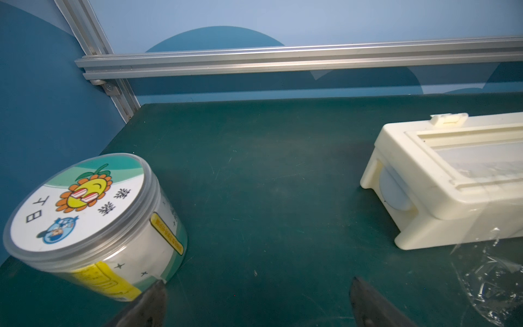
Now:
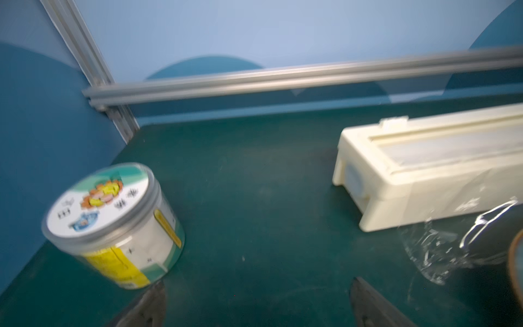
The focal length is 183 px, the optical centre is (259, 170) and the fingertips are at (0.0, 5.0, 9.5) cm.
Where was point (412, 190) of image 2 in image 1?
[484, 210]
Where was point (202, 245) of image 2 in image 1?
[207, 253]
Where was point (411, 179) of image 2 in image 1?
[487, 196]
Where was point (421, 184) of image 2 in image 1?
[499, 204]
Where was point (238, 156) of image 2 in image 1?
[250, 146]
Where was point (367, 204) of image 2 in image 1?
[412, 219]
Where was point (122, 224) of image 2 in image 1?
[108, 235]
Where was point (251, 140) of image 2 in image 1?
[264, 128]
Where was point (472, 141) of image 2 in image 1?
out of view
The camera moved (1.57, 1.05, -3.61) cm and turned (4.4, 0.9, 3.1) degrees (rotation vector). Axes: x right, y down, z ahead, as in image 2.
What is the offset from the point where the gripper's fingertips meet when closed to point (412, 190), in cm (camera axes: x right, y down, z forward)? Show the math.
Same point in image 1: (484, 210)
Lens distortion: small
Without the rotation = (484, 210) rotated by (-4.4, -0.9, -3.1) degrees = (483, 212)
Shift in x = 483 - 412 = 71 px
Pixels from centre = 483 - 259 = 224 px
Depth = (focal length * move right - pixels from centre * move ahead) / shift = (183 * 1.57 - 224 * (-3.61)) / 71 = (287.31 - (-808.64)) / 71 = 1095.95 / 71 = 15.4 cm
Right of the camera = (x - centre x) * depth / focal length = (412 - 259) * 15.4 / 183 = 12.9 cm
Down from the camera = (y - centre y) * depth / focal length = (190 - 170) * 15.4 / 183 = 1.7 cm
From the fingertips = (right, down, depth) - fingertips = (12.9, 1.7, 15.4) - (0.0, 5.0, 9.5) = (12.9, -3.3, 5.9) cm
Between the fingers? no
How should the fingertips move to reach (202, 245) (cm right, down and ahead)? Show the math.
Same point in image 1: (207, 253)
Lens distortion: small
Without the rotation = (207, 253) rotated by (-4.4, -0.9, -3.1) degrees = (207, 274)
Shift in y = 274 - 245 = 29 px
Pixels from centre = 274 - 170 = 104 px
Depth = (focal length * move down - pixels from centre * move ahead) / shift = (183 * 1.05 - 104 * (-3.61)) / 29 = (192.15 - (-375.44)) / 29 = 567.59 / 29 = 19.6 cm
Right of the camera: about -6.1 cm
Down from the camera: about 7.6 cm
From the fingertips = (right, down, depth) - fingertips = (-6.1, 7.6, 19.6) - (0.0, 5.0, 9.5) = (-6.1, 2.6, 10.1) cm
Between the fingers? no
